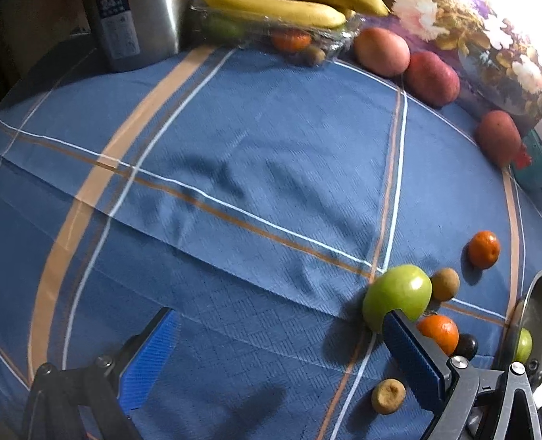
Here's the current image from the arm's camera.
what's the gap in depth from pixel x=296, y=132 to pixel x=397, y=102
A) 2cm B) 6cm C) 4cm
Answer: C
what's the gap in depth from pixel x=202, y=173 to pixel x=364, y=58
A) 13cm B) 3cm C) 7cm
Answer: C
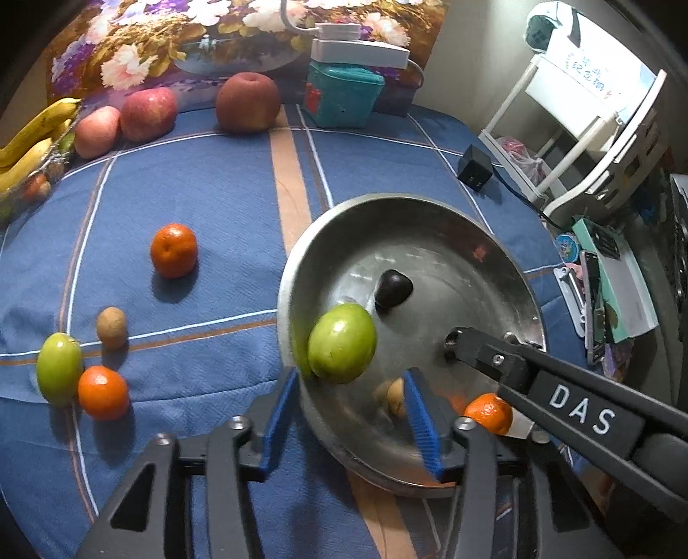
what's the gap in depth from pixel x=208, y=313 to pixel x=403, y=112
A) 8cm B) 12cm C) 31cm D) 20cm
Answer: D
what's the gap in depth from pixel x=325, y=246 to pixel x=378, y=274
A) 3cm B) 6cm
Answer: A
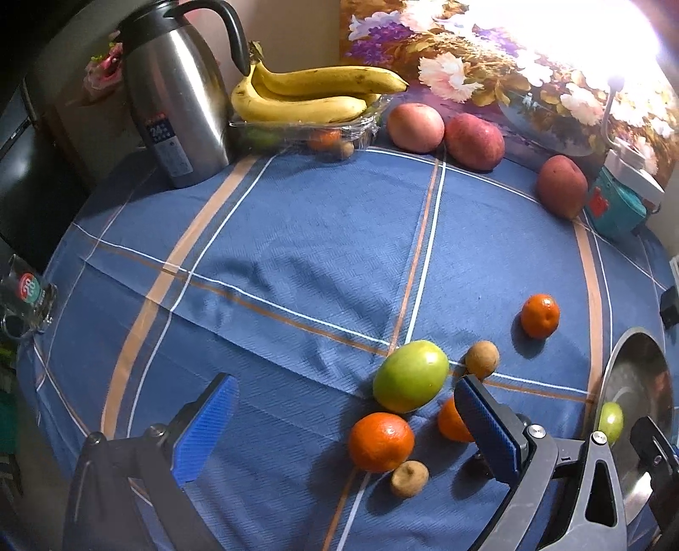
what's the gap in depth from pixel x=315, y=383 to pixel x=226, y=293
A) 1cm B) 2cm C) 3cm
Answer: C
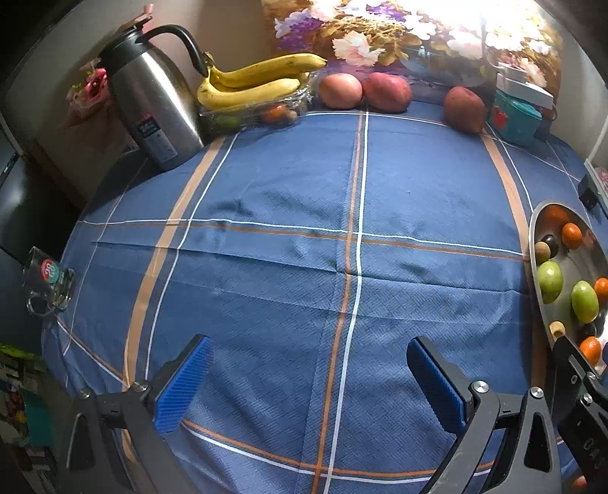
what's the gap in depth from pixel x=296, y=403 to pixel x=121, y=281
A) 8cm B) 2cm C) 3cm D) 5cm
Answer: A
